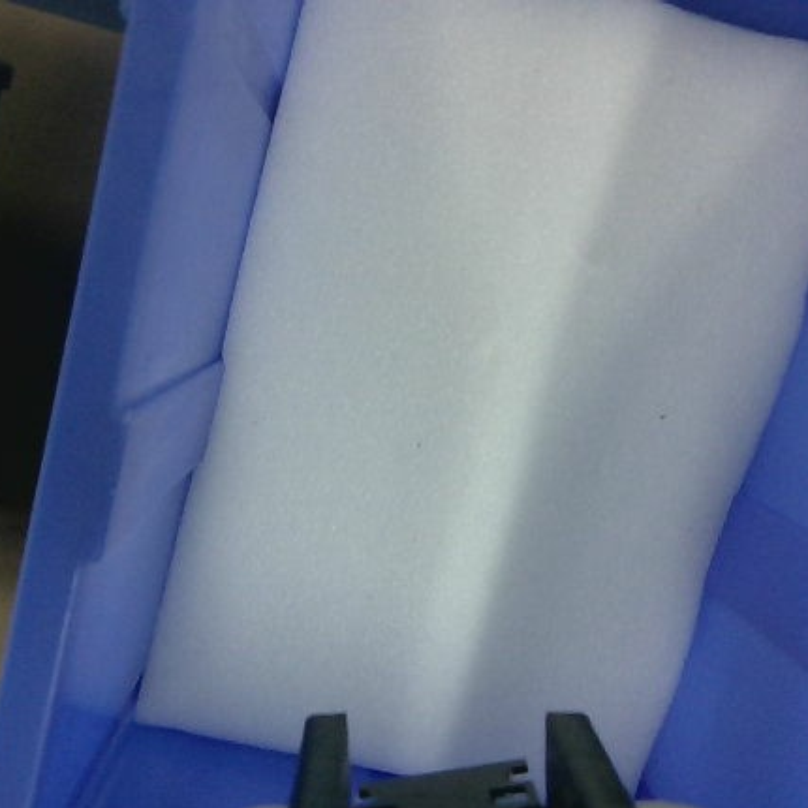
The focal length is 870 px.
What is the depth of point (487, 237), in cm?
26.6
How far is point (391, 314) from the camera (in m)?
0.269
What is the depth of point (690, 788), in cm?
27.7
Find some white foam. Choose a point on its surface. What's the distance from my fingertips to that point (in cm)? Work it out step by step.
Where the fingertips would meet: at (446, 767), depth ~ 16.0 cm
White foam: at (542, 220), depth ~ 26.5 cm
Ahead = object depth - fingertip depth = 26.5 - 16.0 = 10.5 cm
Right of the fingertips ~ 3.7 cm
Down from the fingertips ~ -12.9 cm
Straight-line distance = sqrt(ahead**2 + right**2 + down**2) = sqrt(10.5**2 + 3.7**2 + (-12.9)**2) = 17.0 cm
